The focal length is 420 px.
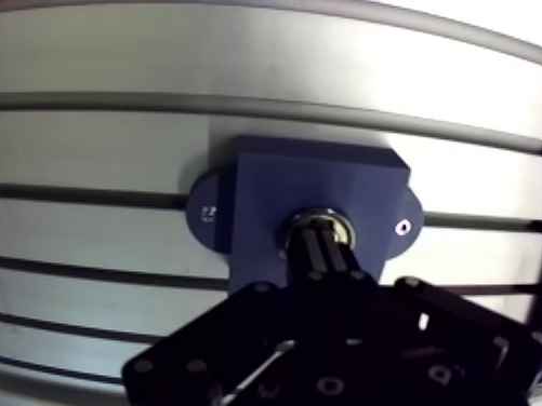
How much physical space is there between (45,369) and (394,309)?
0.891ft

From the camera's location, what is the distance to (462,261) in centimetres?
23.0

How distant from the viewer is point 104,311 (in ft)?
0.758

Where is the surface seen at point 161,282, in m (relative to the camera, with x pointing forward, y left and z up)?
(0.226, 0.061, -0.045)

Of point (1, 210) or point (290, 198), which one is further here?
point (1, 210)

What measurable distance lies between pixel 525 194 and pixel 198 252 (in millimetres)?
190

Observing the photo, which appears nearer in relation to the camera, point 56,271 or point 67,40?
point 67,40

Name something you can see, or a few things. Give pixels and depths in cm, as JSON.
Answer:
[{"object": "bearing", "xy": [327, 218], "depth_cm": 17.5}, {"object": "blue housing", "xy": [328, 178], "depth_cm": 17.2}]

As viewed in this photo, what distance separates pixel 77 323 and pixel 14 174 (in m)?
0.105

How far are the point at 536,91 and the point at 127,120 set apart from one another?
20.7 centimetres

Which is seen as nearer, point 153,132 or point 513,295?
point 153,132

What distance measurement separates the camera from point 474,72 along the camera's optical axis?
177 mm

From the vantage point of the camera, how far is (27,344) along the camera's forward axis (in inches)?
9.65

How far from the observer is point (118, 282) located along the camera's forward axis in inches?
8.75

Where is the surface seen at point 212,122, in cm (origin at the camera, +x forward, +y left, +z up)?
(18.3, 2.6, 3.6)

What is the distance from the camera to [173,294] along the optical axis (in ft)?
0.746

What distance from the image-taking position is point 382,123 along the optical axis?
19.3 cm

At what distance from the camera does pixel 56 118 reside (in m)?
0.175
